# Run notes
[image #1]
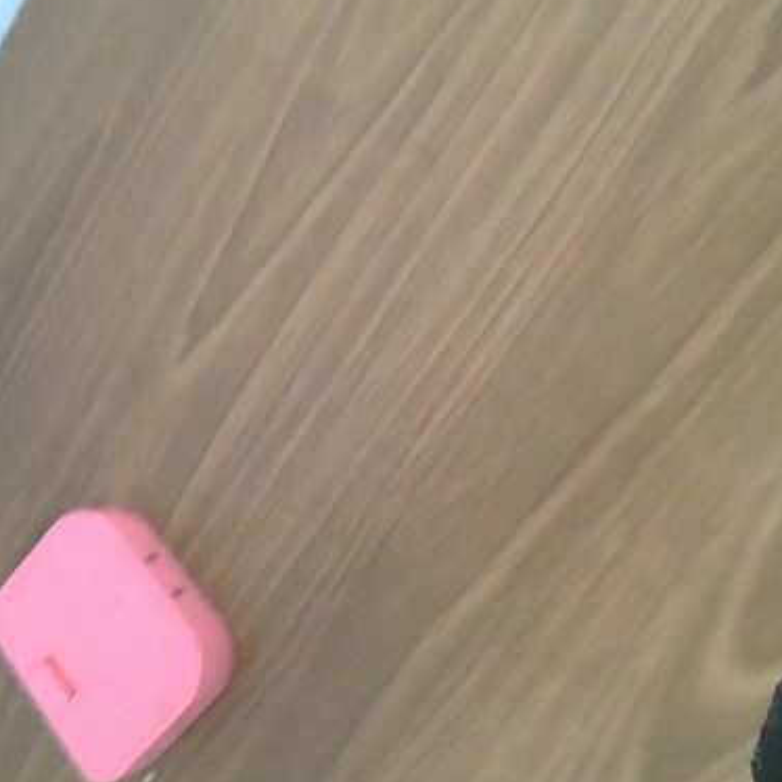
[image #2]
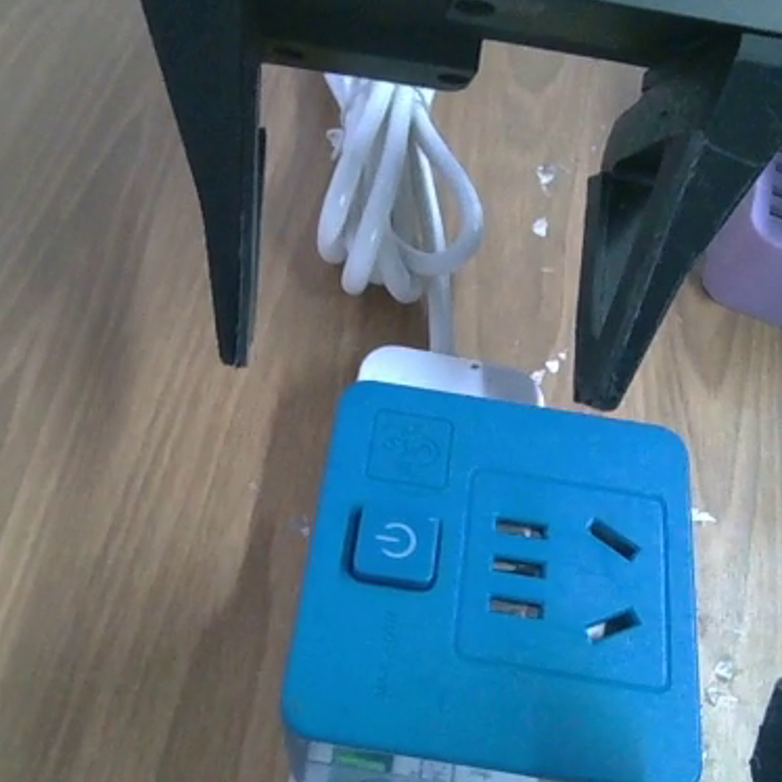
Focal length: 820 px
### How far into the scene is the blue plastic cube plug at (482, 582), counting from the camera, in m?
0.121 m from the camera.

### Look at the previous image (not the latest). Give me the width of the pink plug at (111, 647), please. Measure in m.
0.057 m or so.

